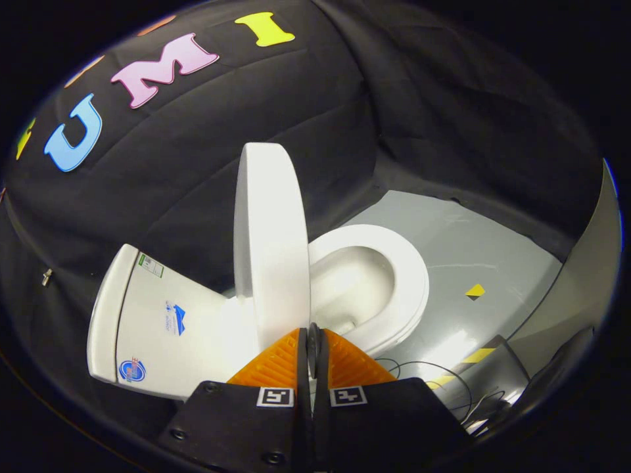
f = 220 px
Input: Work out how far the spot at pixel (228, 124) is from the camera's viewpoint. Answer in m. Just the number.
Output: 0.602
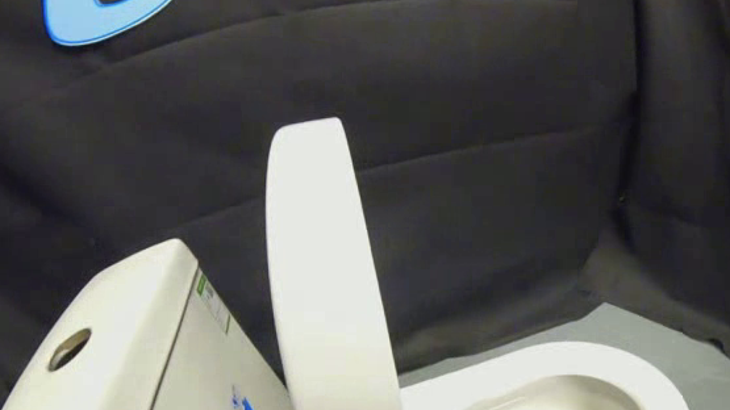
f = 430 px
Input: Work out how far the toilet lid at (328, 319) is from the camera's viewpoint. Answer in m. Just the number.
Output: 0.126
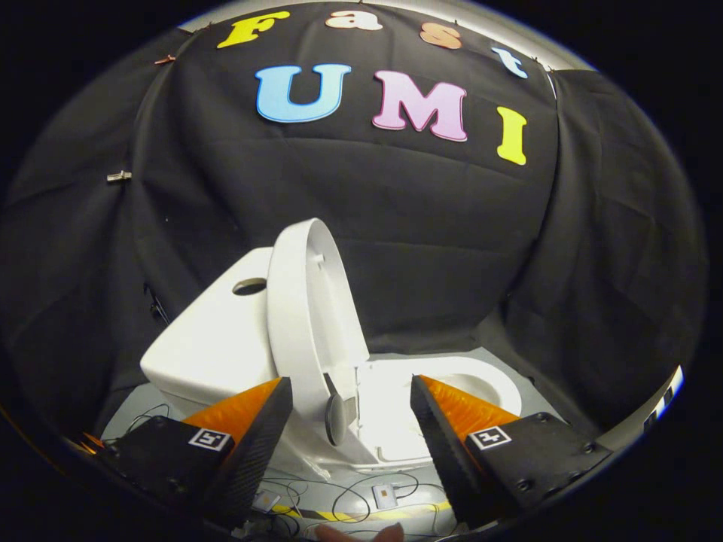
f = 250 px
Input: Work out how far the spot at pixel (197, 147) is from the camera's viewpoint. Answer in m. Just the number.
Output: 0.615
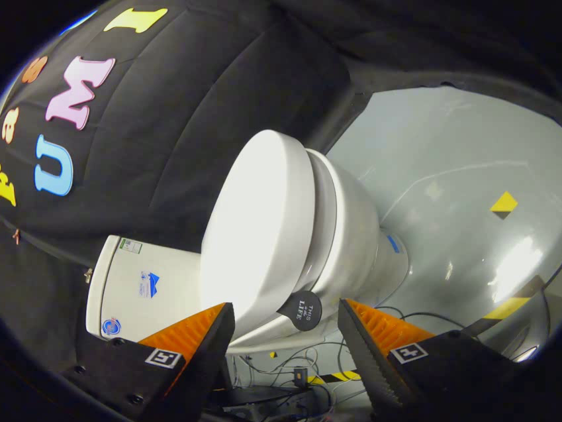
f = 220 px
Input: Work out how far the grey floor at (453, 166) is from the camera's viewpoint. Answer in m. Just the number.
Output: 0.434
